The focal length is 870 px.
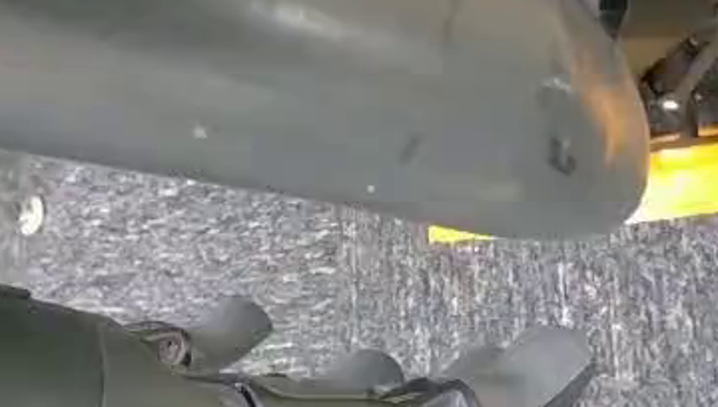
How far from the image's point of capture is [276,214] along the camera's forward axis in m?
0.925

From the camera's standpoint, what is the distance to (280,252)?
0.912m

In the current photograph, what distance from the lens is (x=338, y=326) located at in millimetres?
849

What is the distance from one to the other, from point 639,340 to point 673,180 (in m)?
0.126

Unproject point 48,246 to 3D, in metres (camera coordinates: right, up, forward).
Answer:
(-0.412, -0.055, 1.156)

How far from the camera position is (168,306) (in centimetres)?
99.9

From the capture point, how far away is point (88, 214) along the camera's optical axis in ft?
3.674

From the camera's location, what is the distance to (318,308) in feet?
2.851

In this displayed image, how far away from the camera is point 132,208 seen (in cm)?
106.9

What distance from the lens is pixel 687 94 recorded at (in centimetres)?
61.5

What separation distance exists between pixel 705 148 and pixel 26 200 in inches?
36.02

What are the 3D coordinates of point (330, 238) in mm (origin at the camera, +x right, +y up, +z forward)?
(-29, -34, 877)

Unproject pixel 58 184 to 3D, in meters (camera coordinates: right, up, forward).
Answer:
(-0.407, 0.027, 1.173)

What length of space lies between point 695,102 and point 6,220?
0.961 meters

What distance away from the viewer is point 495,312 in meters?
0.750
